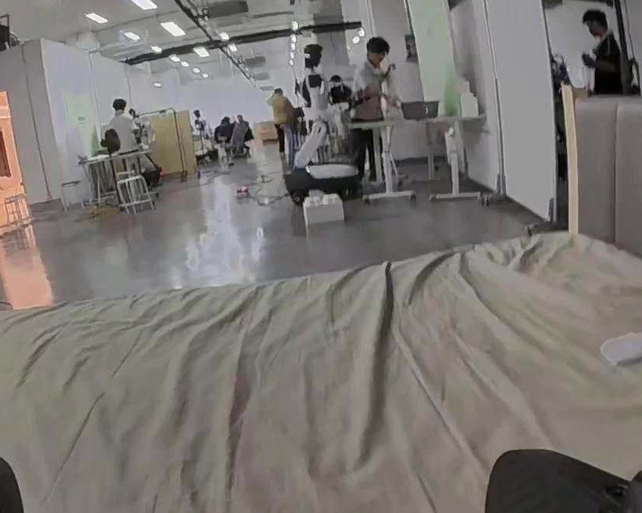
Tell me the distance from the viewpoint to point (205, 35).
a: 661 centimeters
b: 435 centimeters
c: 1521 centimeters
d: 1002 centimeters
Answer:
a
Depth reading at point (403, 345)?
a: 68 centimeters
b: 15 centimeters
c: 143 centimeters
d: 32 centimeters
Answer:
a
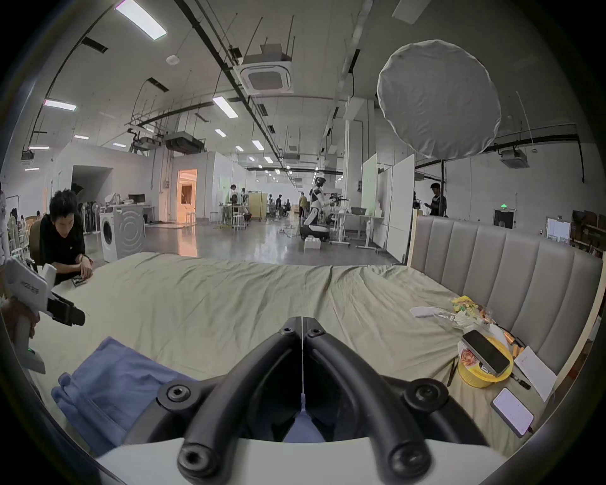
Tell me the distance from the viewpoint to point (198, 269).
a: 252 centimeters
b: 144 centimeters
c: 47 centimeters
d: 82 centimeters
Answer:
d
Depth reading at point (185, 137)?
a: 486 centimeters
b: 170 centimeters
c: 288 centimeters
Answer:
a
